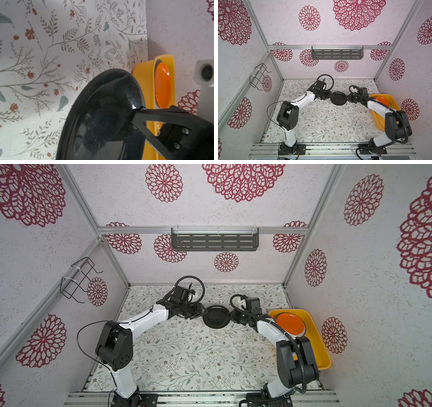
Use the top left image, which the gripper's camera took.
Prompt: So which is further, the spot at pixel (x=68, y=152) or the orange plate at (x=162, y=84)? Answer in a sentence.
Response: My answer is the orange plate at (x=162, y=84).

Prompt: Looking at this photo, is the spot at pixel (x=51, y=137) farther from the camera than the plastic bin at (x=144, y=69)?
Response: no

Prompt: I want to know how far the spot at pixel (x=40, y=22) is from the camera. Report lengths in cm. Tell me briefly.
Response: Close to 22 centimeters.

Prompt: From where this photo was taken, how far away is the spot at pixel (x=46, y=149)? Report lengths in cm. Tell me briefly.
Response: Looks like 21 centimeters.

Prompt: For this photo, is the spot at pixel (x=121, y=53) or the spot at pixel (x=59, y=98) closer to the camera? Answer in a sentence.
Response: The spot at pixel (x=59, y=98) sits closer.

Prompt: Is the spot at pixel (x=143, y=31) less than 70 centimeters from the camera?
Response: yes

